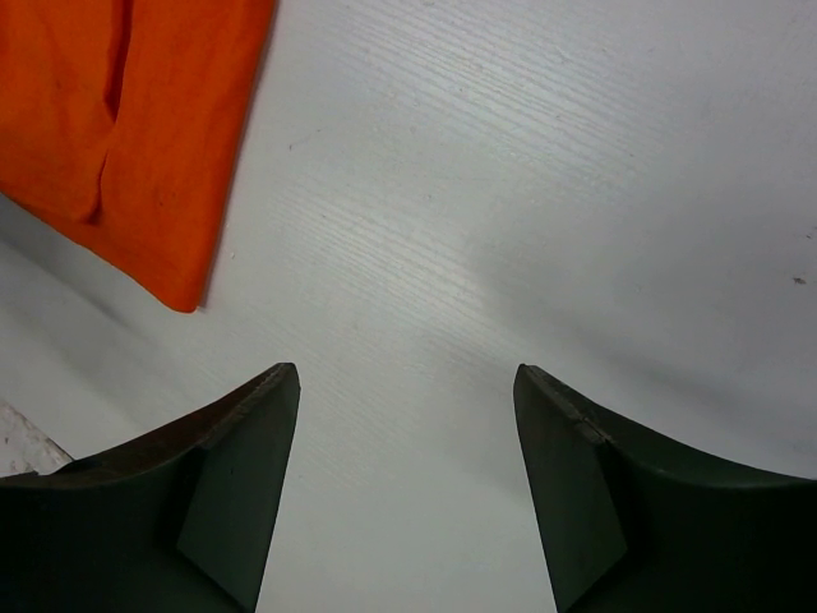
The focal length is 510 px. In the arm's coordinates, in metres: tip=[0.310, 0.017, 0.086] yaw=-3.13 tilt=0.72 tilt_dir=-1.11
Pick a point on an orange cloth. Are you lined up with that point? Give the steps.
Orange cloth: at (125, 92)
Going straight down, the gripper lands at: (475, 312)
Offset right in the picture ≈ -0.191 m
Offset up in the picture ≈ 0.107 m
Picture right, in the arm's axes = (cos(yaw), sin(yaw)) = (cos(-3.13), sin(-3.13)) = (-1.000, -0.012)
Picture up, in the arm's axes = (-sin(yaw), cos(yaw)) = (0.012, -1.000)
Move = offset right × picture right + offset up × picture up = -0.191 × (-1.000, -0.012) + 0.107 × (0.012, -1.000) = (0.192, -0.105) m
New position = tip + move = (0.310, 0.017) + (0.192, -0.105) = (0.502, -0.088) m
Length of the move = √(0.192² + (-0.105)²) = 0.219 m
Lined up (within 0.02 m)? 0.219 ≥ 0.02, so no
